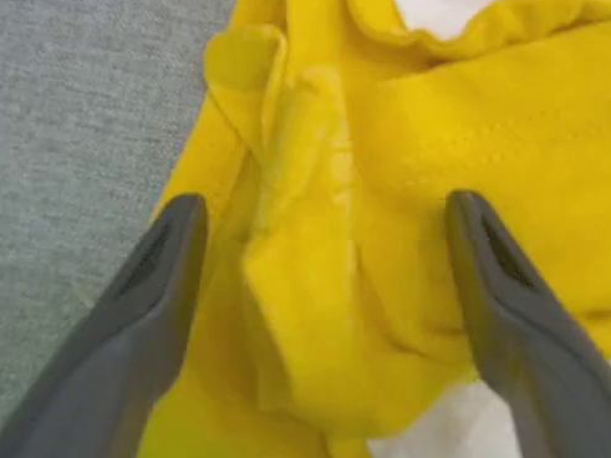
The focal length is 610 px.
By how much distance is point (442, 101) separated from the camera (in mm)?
120

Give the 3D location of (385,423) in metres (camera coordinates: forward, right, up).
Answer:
(0.112, 0.014, -0.034)

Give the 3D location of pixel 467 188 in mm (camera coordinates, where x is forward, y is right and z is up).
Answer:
(116, 31, 8)

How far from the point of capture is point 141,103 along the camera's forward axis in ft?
0.406

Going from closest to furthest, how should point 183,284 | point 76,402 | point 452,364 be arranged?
point 76,402 < point 183,284 < point 452,364

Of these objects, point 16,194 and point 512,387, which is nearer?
point 512,387

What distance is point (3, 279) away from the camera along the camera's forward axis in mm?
112

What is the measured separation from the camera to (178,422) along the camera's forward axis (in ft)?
0.361

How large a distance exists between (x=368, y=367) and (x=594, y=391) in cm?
4.5

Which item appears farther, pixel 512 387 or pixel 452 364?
pixel 452 364

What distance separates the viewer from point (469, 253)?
10.0cm

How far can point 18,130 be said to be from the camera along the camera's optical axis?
11.8 cm

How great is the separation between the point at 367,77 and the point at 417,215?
3.2cm

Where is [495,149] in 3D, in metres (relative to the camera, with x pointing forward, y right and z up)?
(0.118, 0.037, 0.016)

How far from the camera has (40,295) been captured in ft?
0.371

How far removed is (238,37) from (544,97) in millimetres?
63

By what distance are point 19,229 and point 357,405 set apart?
0.070m

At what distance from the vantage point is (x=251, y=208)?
11.7 centimetres

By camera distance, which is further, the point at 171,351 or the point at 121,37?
the point at 121,37

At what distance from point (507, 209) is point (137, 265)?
0.068 m

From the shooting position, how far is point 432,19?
0.124 metres

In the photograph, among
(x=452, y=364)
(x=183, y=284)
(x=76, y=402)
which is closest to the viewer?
(x=76, y=402)
